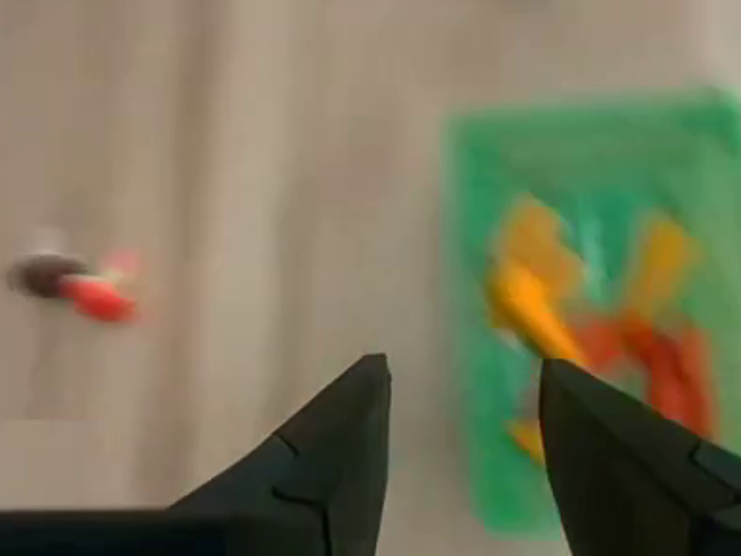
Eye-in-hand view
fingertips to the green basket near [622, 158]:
18.0 cm
